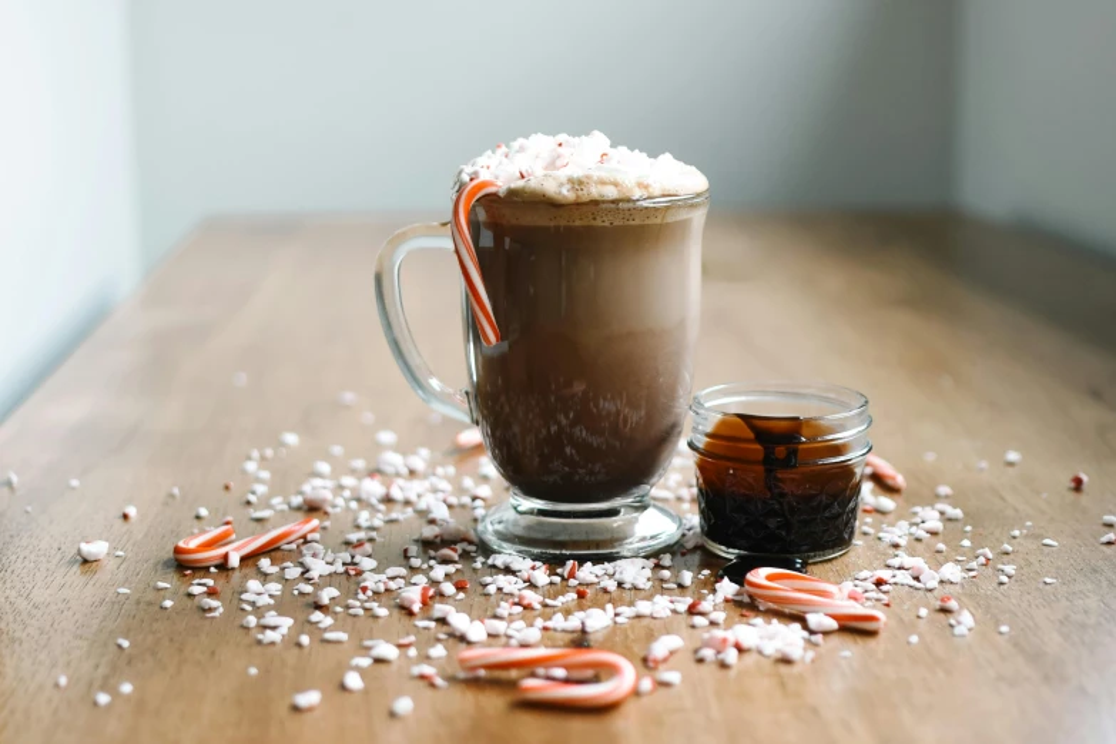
[request] Tell me the distance from the viewpoint to the candy cane at column 558, row 687. Answer in cm.
[reply] approx. 63.9 centimeters
[request] Find the real distance, not the image one, between the candy cane at column 558, row 687 and the hot chocolate at column 569, row 337. Answer in cm.
[reply] approx. 16.1 centimeters
[request] Give the depth of the whipped cream topping relative to the camera. Answer in cm.
[reply] approx. 73.6 centimeters
[request] How far is the hot chocolate at column 569, row 337 from me, looking through this camera? Answer in cm.
[reply] approx. 75.1 centimeters
